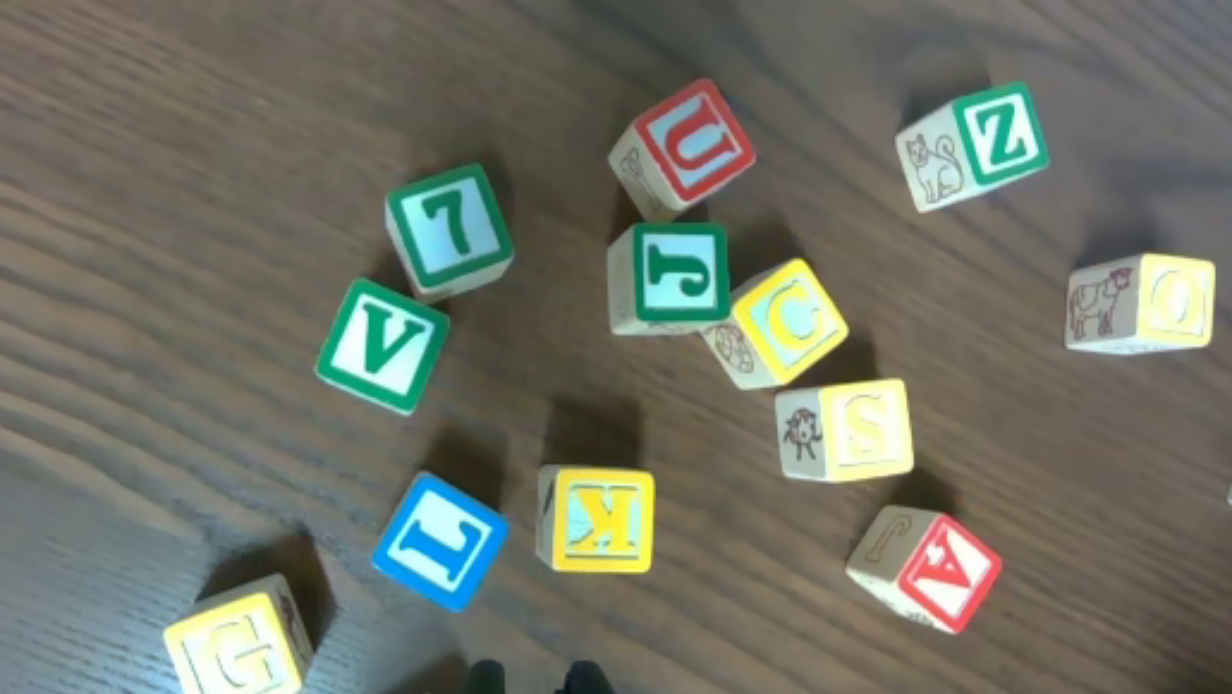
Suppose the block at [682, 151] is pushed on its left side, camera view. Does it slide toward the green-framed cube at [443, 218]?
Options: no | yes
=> no
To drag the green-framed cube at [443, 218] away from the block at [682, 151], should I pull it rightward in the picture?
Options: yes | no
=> no
